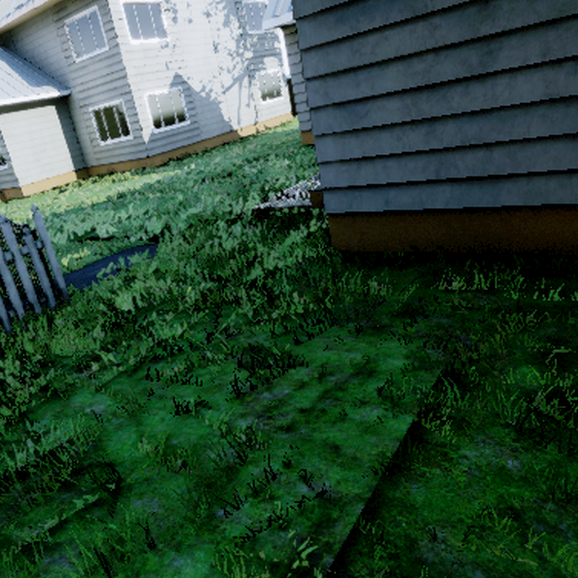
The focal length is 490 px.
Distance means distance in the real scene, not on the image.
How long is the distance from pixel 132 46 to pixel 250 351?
15857 mm

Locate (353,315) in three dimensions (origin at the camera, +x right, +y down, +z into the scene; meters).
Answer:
(0.47, 0.19, 3.87)

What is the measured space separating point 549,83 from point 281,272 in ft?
9.03

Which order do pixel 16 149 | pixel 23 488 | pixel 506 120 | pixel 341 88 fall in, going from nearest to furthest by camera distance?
pixel 23 488
pixel 506 120
pixel 341 88
pixel 16 149

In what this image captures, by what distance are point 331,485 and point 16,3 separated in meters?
22.6

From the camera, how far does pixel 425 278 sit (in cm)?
424

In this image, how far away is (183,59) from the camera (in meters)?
17.8

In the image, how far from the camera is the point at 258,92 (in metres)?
21.9

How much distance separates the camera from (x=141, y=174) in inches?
614

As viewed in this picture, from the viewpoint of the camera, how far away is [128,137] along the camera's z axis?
1686 cm

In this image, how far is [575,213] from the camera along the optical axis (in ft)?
12.7

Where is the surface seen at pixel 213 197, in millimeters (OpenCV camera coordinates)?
(-1366, -1644, 8576)

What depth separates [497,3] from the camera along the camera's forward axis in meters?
3.52

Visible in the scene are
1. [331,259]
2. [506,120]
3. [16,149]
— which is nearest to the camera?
[506,120]

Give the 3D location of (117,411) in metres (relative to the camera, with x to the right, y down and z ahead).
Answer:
(-1.09, 0.78, 3.01)

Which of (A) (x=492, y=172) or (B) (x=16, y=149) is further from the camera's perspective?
(B) (x=16, y=149)

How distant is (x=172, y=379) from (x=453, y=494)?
6.11ft

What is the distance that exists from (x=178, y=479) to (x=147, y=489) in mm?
158

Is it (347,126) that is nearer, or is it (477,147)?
(477,147)

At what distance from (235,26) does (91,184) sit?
9701mm

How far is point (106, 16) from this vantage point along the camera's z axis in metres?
15.1

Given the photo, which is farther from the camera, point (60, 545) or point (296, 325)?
point (296, 325)

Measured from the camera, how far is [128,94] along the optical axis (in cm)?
1601
